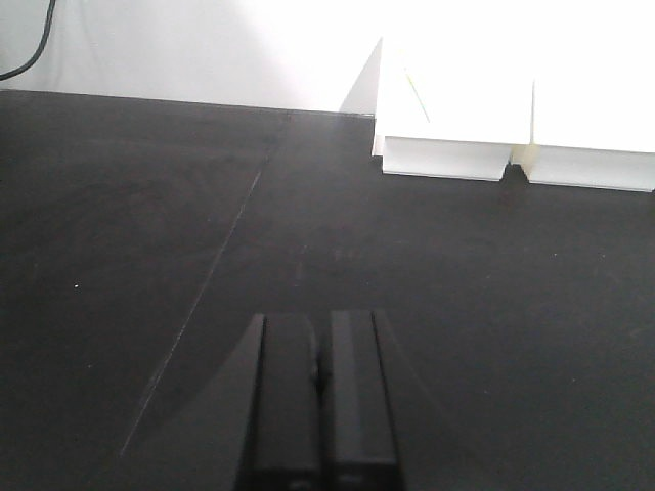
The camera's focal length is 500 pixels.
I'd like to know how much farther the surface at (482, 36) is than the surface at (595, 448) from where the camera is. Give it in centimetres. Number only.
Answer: 40.6
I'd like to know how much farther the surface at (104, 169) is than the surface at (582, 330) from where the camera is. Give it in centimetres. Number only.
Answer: 19.7
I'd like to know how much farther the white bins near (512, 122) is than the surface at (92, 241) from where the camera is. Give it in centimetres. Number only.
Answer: 9.2
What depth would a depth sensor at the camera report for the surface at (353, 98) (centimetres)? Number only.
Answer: 74.2
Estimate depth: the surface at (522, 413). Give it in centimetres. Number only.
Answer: 29.6
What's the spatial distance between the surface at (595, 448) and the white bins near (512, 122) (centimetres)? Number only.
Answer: 34.0
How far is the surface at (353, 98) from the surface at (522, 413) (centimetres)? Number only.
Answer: 53.8
